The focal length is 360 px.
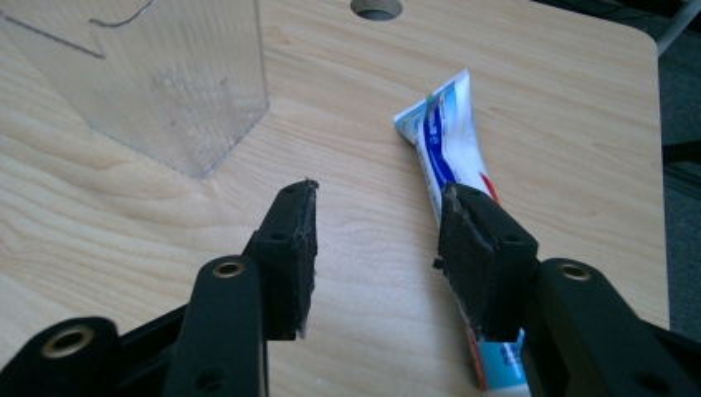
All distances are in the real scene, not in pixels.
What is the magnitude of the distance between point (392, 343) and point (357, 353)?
0.018 meters

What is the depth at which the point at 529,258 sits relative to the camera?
74 mm

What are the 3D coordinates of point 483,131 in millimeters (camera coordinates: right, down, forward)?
(96, -48, 256)

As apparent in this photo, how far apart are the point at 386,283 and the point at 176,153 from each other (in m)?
0.141

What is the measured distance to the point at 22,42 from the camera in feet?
0.574

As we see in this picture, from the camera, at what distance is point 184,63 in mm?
178

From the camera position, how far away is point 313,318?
0.182 m

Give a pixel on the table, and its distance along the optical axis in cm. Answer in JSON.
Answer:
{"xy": [571, 106], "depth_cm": 27.4}

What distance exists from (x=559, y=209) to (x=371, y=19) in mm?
235

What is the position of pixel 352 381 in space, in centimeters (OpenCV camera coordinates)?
(0.1, 8.6, 16.8)

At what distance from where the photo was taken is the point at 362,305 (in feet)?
0.612

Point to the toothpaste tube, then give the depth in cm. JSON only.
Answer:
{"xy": [447, 138], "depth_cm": 20.7}

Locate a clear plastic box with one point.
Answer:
[156,75]

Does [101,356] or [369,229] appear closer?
[101,356]

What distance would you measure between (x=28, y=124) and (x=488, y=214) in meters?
0.303

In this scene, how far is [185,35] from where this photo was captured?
172 millimetres

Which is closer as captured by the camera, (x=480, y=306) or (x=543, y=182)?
(x=480, y=306)

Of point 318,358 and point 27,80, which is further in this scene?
point 27,80

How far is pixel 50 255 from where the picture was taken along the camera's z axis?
19.5 cm

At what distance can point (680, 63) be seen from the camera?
4.113ft
